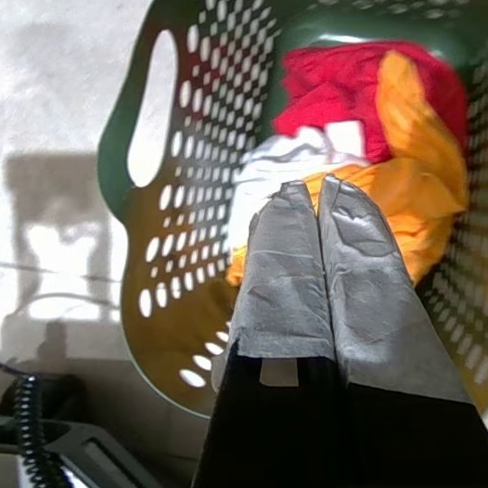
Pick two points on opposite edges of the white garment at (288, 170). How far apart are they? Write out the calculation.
Actual size ≈ 15.3 cm
Edges: (230, 208), (361, 124)
Size in pixels = √((361 − 230)² + (208 − 124)²) = 156 px
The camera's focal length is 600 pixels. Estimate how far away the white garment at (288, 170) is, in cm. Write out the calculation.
Distance = focal length × actual size / size in pixels = 600 × 15.3 / 156 = 58.8 cm
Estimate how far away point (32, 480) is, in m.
0.472
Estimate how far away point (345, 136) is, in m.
0.557
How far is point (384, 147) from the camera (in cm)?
55.4
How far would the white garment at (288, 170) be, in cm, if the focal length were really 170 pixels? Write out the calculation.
Distance = focal length × actual size / size in pixels = 170 × 15.3 / 156 = 16.7 cm
